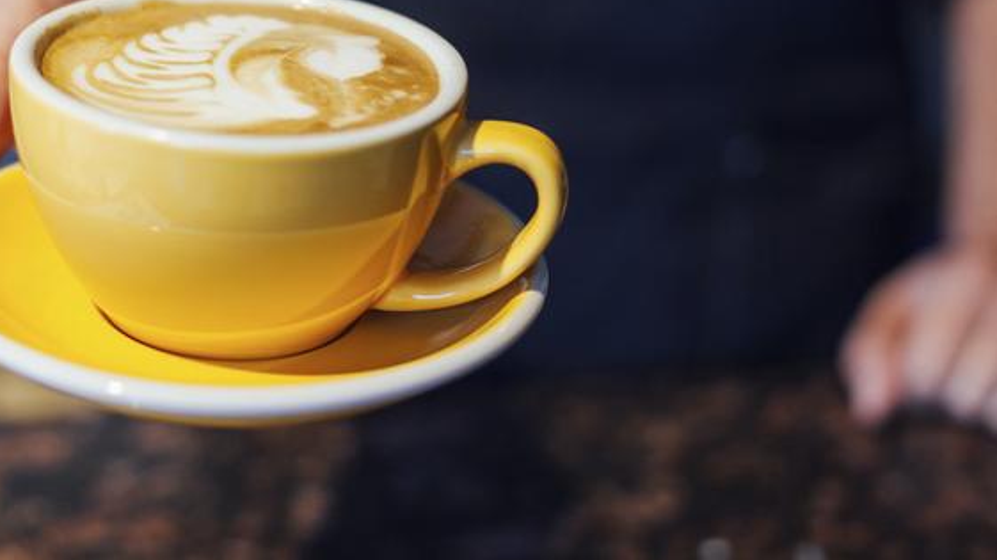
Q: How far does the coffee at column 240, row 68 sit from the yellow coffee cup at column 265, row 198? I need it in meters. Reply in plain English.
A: About 0.059 metres apart.
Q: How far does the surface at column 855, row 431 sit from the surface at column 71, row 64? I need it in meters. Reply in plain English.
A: About 0.323 metres apart.
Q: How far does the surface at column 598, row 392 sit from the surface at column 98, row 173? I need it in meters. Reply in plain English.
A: About 0.278 metres apart.
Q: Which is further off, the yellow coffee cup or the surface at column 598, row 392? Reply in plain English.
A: The surface at column 598, row 392 sits farther back.
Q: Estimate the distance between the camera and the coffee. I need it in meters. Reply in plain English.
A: About 0.464 metres.
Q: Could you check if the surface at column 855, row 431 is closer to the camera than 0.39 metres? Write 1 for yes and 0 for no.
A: 0
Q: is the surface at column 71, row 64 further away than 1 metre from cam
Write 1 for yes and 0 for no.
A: 0
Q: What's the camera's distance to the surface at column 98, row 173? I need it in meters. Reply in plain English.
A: It's 0.419 metres away.
